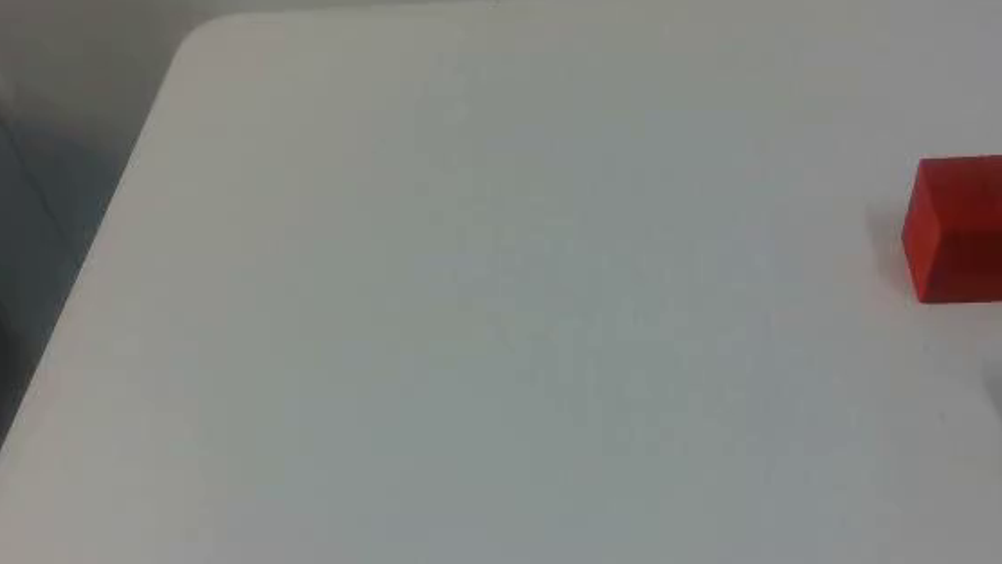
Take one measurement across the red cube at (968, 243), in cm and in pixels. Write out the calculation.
Real size: about 6.7 cm
Edges: (968, 157), (968, 301)
Apparent size = 301 - 157 = 144 px
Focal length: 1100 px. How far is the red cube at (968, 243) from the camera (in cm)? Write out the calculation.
Depth = focal length * real size / apparent size = 1100 * 6.7 / 144 = 51.2 cm
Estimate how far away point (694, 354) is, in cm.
52.9
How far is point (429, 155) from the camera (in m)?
0.65
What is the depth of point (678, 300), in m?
0.55
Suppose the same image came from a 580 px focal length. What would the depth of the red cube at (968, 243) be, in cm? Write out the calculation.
Depth = focal length * real size / apparent size = 580 * 6.7 / 144 = 27.0 cm
